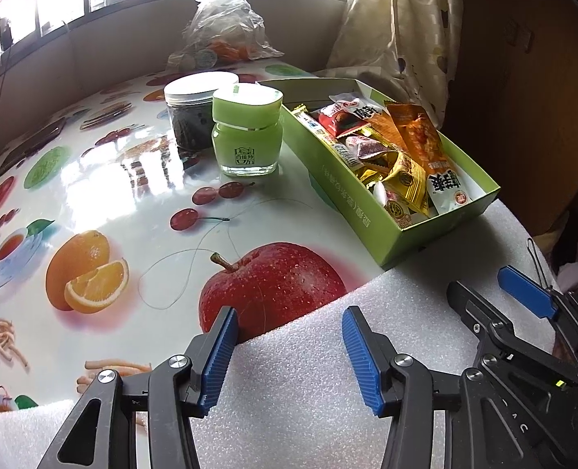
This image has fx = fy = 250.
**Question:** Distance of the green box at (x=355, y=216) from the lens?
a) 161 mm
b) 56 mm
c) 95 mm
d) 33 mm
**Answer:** a

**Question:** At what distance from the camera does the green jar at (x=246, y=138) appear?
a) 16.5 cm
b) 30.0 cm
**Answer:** a

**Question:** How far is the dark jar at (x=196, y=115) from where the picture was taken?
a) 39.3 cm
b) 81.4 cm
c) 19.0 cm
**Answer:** c

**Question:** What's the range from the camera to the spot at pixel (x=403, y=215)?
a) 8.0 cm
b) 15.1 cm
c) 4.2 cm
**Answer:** b

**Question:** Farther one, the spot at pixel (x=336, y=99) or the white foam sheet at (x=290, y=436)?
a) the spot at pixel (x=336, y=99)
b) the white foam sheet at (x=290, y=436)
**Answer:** a

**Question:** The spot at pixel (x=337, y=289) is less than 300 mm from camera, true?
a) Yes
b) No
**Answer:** a

